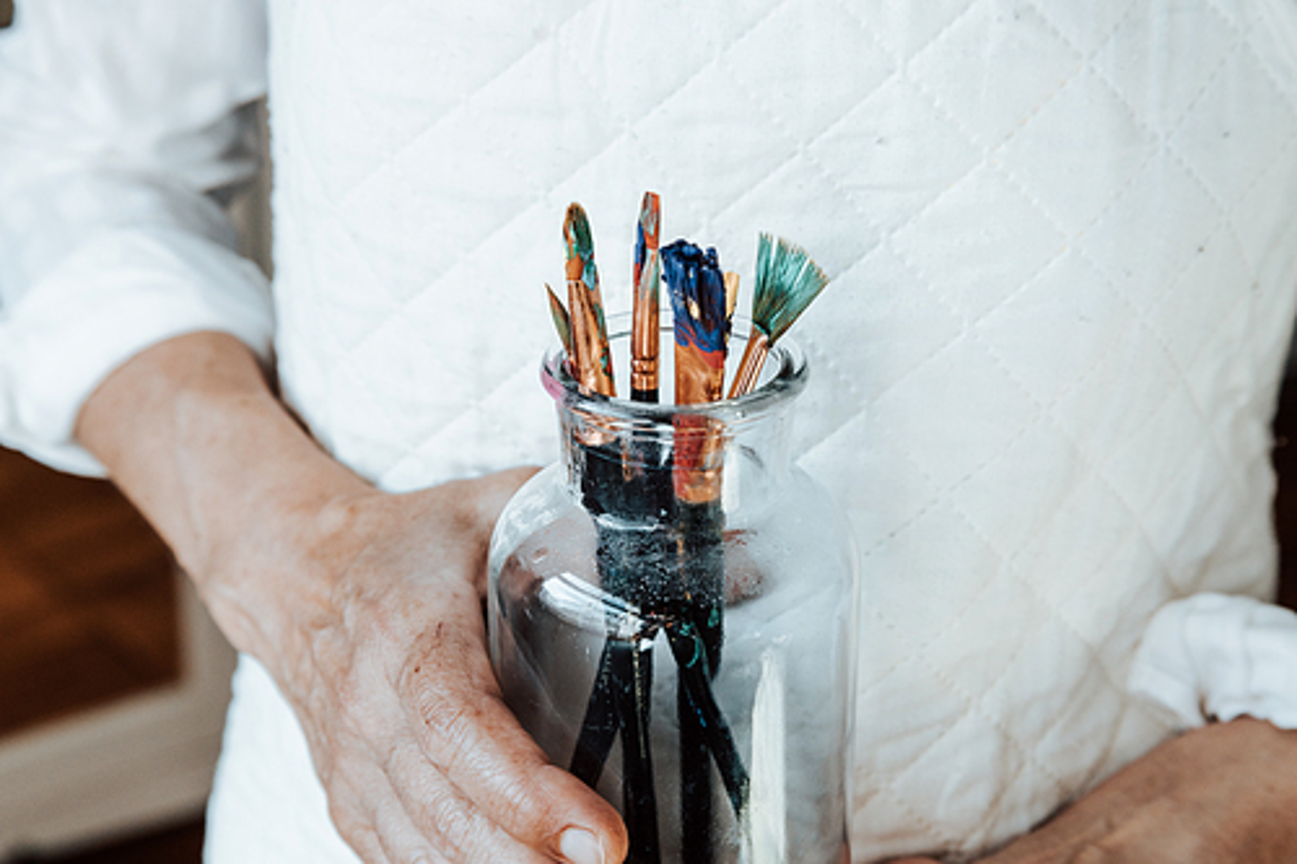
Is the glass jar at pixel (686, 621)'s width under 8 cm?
No
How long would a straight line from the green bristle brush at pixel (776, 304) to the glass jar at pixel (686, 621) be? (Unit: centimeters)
The distance is about 10.1 cm.
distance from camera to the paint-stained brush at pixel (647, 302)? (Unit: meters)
I'd say 0.463 m.
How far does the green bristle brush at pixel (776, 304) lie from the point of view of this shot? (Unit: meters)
The depth is 0.479 m.
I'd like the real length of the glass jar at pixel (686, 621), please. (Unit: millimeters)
close to 173 mm
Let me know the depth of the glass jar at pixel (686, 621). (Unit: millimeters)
It's 468 mm away.
